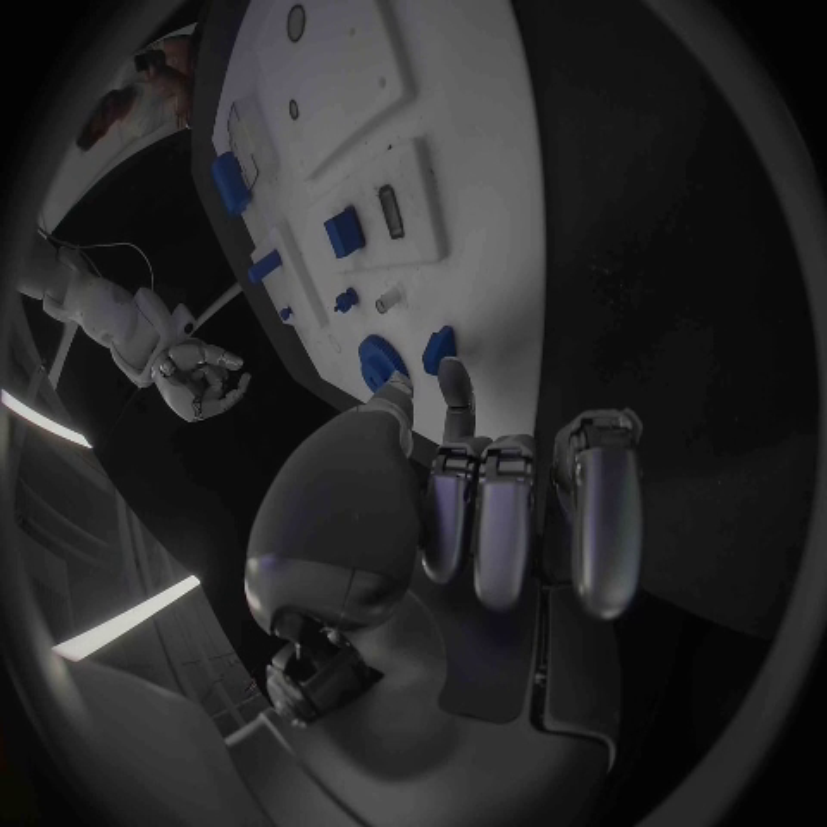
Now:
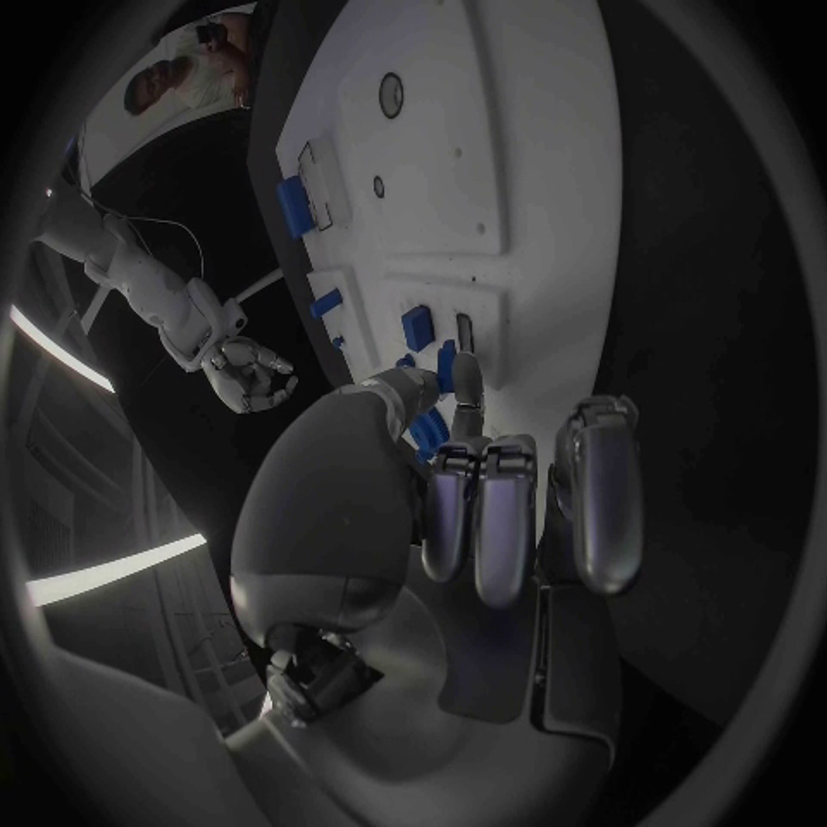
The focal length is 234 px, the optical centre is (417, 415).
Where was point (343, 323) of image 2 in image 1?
[288, 289]
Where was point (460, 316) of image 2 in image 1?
[382, 191]
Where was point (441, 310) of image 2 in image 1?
[364, 199]
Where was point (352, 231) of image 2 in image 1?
[281, 179]
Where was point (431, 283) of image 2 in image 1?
[350, 175]
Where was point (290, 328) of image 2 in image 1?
[255, 341]
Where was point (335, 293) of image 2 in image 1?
[273, 255]
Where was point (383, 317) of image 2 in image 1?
[320, 259]
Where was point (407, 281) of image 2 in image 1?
[329, 191]
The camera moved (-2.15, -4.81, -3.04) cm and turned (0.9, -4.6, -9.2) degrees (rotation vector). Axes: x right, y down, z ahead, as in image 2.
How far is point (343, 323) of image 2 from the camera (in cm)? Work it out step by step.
Match in image 1: (288, 289)
Lens distortion: too large to triangulate
Depth ≈ 29.5 cm
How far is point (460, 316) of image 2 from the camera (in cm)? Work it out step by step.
Match in image 1: (382, 191)
Lens distortion: too large to triangulate
Depth ≈ 13.5 cm
